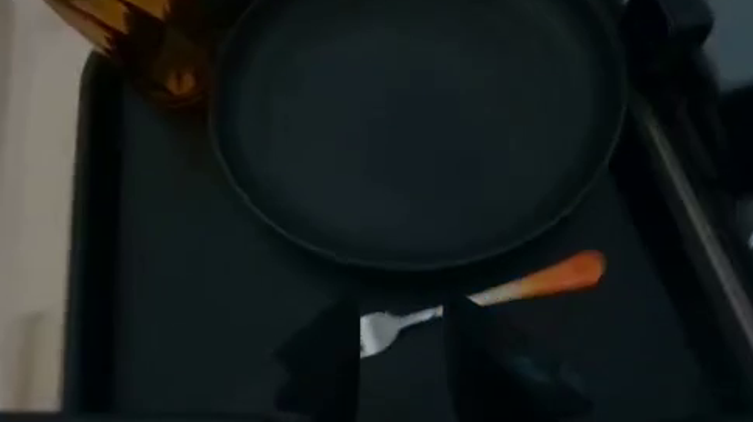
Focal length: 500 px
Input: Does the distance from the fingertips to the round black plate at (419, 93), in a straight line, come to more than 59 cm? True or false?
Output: false
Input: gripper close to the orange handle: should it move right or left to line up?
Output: right
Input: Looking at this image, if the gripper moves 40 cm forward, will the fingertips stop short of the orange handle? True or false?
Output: false
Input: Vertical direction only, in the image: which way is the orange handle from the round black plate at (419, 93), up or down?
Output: down
